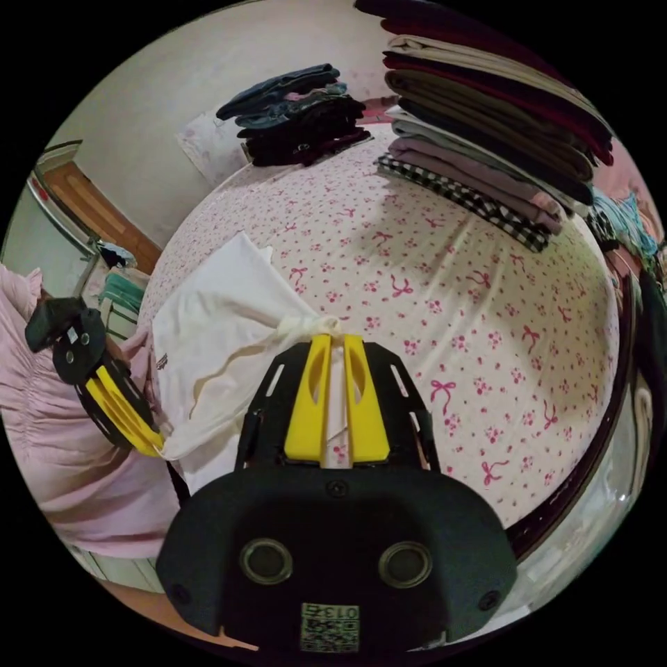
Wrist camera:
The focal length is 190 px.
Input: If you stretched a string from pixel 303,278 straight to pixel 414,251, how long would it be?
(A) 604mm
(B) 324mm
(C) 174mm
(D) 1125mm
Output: C
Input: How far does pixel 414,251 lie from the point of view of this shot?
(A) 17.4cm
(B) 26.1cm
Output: B
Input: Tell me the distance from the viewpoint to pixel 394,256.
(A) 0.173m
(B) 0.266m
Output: B
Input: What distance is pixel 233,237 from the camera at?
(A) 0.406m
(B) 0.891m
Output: A
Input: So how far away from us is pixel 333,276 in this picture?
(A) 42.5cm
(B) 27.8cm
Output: B
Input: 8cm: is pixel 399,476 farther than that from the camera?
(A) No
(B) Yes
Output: A
